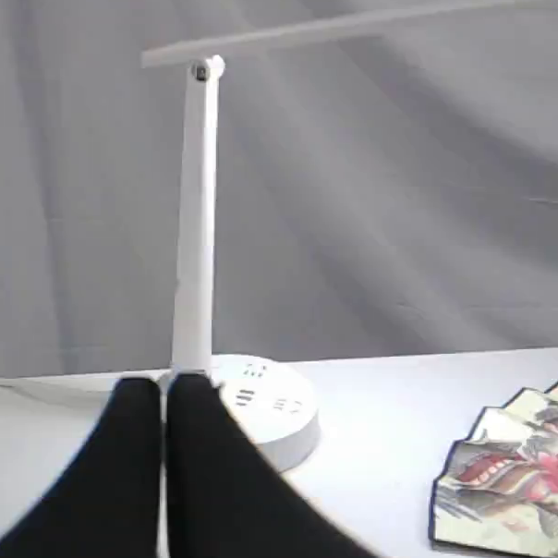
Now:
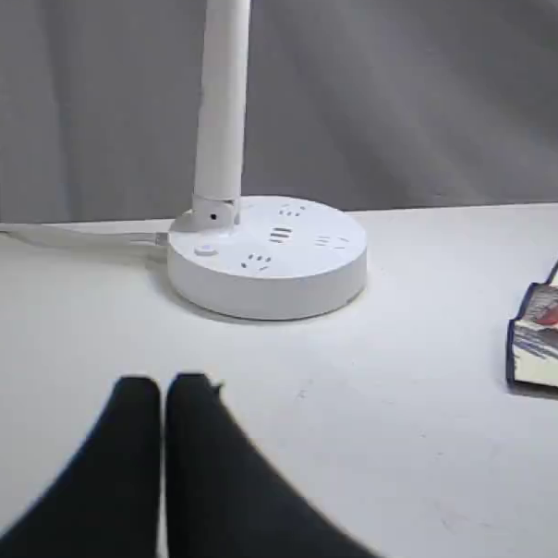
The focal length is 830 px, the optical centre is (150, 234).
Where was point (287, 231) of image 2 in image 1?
[251, 393]
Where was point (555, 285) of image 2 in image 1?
[474, 441]
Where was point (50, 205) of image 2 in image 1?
[40, 314]
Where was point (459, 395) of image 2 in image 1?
[390, 554]
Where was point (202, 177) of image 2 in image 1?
[179, 351]
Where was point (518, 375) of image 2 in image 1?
[437, 534]
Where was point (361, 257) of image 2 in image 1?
[313, 420]
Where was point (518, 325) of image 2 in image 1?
[440, 485]
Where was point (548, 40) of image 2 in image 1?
[491, 160]
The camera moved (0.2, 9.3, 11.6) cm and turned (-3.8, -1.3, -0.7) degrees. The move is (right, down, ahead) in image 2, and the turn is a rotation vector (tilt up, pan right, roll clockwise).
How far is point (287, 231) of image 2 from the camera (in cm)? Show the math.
Match in image 1: (251, 393)
Lens distortion: small
With the camera's turn undone = (251, 393) rotated by (3.8, 1.3, 0.7) degrees = (267, 338)
Parallax in y = 338 − 231 = 107 px
Pixels from centre = 338 − 234 = 104 px
Depth = (focal length × move down − pixels from centre × move ahead) / parallax = (830 × 9.3 − 104 × 11.6) / 107 = (7719 − 1206.4) / 107 = 6512.6 / 107 = 60.9 cm
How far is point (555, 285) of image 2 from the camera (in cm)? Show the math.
Match in image 1: (474, 441)
Lens distortion: small
With the camera's turn undone = (474, 441) rotated by (3.8, 1.3, 0.7) degrees = (489, 389)
Parallax in y = 389 − 285 = 104 px
Pixels from centre = 389 − 234 = 155 px
Depth = (focal length × move down − pixels from centre × move ahead) / parallax = (830 × 9.3 − 155 × 11.6) / 104 = (7719 − 1798) / 104 = 5921 / 104 = 56.9 cm
